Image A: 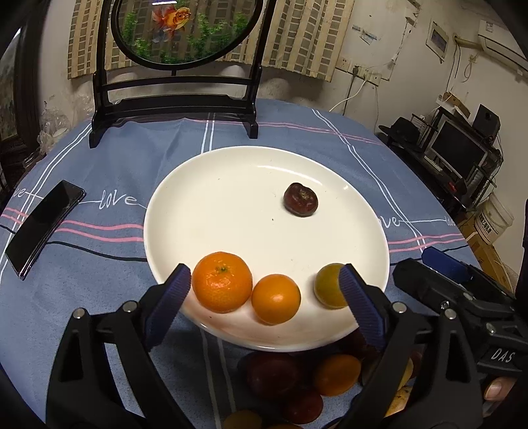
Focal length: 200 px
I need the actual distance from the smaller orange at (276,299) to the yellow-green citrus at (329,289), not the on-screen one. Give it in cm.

4.6

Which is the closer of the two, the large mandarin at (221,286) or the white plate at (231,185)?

large mandarin

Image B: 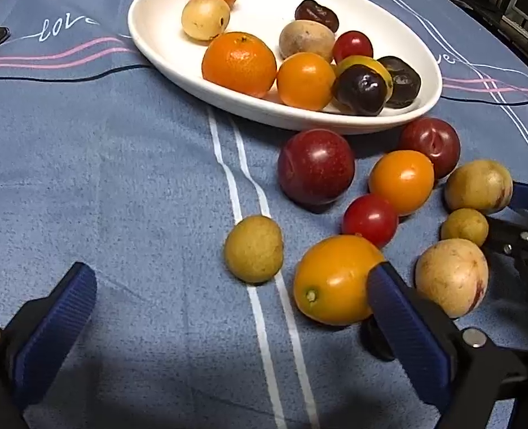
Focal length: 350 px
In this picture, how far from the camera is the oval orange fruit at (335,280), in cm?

12.3

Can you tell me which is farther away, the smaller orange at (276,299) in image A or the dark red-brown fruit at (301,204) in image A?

dark red-brown fruit

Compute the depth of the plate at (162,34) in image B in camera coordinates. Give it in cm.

23.2

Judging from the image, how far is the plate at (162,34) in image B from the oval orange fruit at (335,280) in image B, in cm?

22.0

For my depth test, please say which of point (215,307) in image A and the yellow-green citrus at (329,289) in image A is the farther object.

yellow-green citrus at (329,289) in image A

